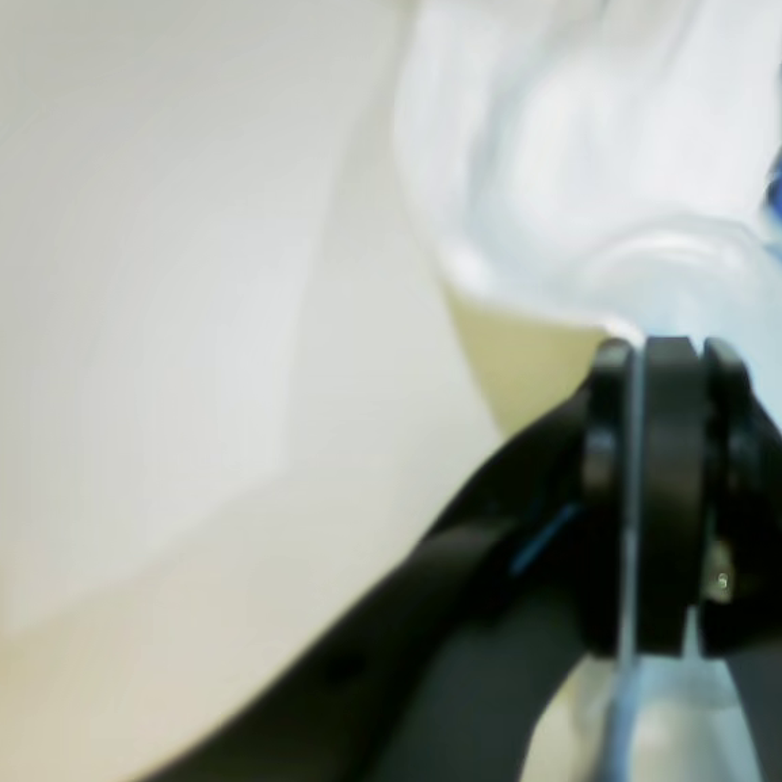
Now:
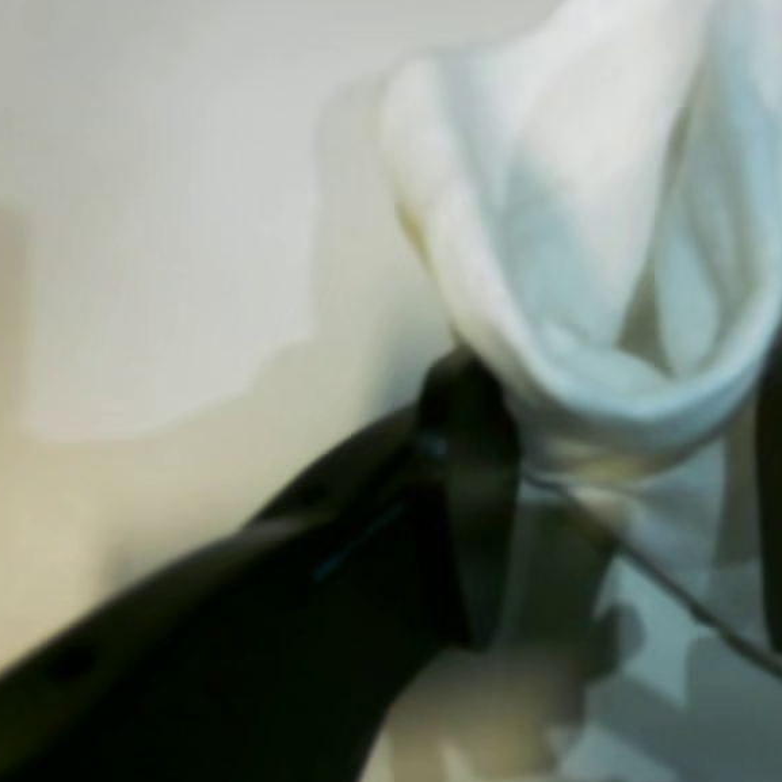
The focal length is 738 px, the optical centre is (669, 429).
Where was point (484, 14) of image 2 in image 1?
[375, 290]
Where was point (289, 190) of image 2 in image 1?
[283, 399]
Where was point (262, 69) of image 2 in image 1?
[263, 342]
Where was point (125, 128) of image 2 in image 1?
[198, 385]
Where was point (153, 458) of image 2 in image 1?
[225, 552]
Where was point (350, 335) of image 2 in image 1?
[324, 468]
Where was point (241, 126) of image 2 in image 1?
[255, 372]
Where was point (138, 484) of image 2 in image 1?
[218, 567]
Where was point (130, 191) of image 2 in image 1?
[203, 415]
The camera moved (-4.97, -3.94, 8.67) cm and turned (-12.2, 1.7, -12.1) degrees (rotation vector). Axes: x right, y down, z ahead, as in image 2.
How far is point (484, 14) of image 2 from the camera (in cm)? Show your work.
In image 1: (375, 290)
Lens distortion: small
With the camera's turn undone = (375, 290) rotated by (12.2, -1.7, 12.1) degrees = (382, 47)
Parallax in x = 382 − 484 = -102 px
Pixels from centre = 382 − 669 = -287 px
Depth = (focal length × move right − pixels from centre × move ahead) / parallax = (738 × (-4.97) − (-287) × 8.67) / (-102) = (-3667.86 − (-2488.29)) / (-102) = -1179.57 / (-102) = 11.6 cm
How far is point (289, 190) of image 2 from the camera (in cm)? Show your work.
In image 1: (283, 399)
Lens distortion: small
With the camera's turn undone = (283, 399) rotated by (12.2, -1.7, 12.1) degrees = (270, 148)
Parallax in y = 148 − 190 = -42 px
Pixels from centre = 148 − 429 = -281 px
Depth = (focal length × move down − pixels from centre × move ahead) / parallax = (738 × (-3.94) − (-281) × 8.67) / (-42) = (-2907.72 − (-2436.27)) / (-42) = -471.45 / (-42) = 11.2 cm
